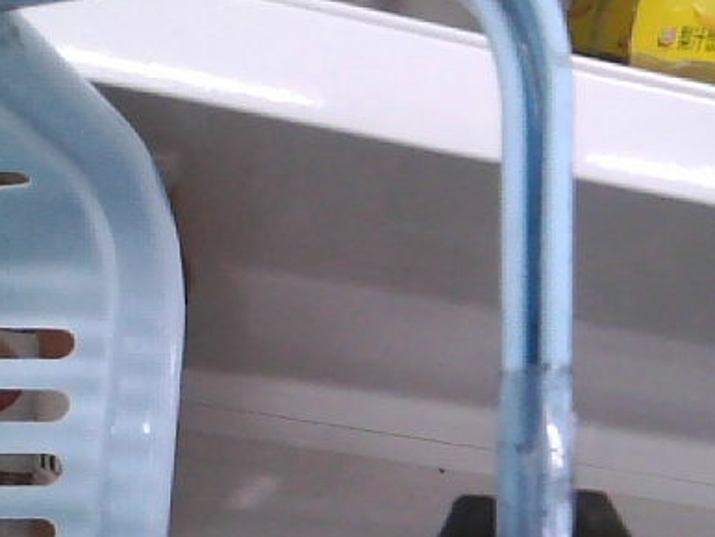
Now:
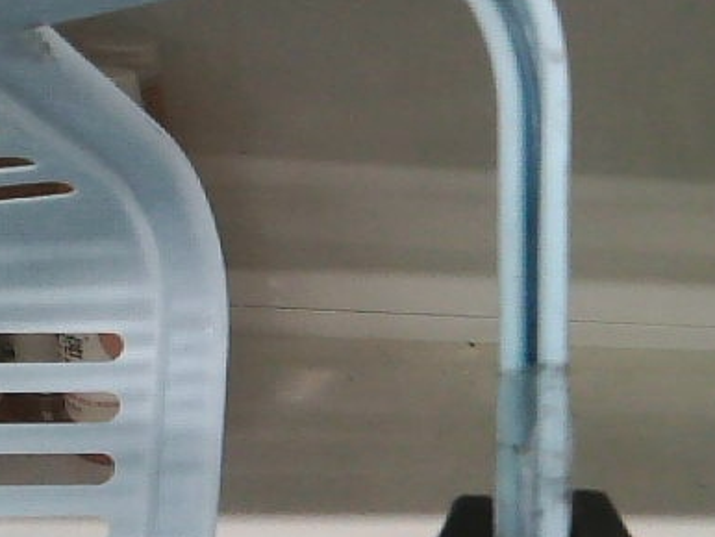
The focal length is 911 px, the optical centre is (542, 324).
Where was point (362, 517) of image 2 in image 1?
out of view
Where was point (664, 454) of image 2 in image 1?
out of view
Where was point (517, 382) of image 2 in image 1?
moved
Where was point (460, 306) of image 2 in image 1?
[435, 431]
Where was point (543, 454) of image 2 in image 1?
moved
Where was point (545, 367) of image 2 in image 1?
moved
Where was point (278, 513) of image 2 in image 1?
out of view
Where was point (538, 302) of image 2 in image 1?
moved
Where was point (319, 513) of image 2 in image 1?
out of view
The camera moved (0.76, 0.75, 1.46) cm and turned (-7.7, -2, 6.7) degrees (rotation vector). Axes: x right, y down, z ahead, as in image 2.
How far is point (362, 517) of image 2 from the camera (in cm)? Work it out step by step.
Same point in image 1: out of view, so can't triangulate
Estimated depth ≈ 44.9 cm
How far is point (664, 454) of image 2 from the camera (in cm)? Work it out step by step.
Same point in image 1: out of view, so can't triangulate
Estimated depth ≈ 52.9 cm
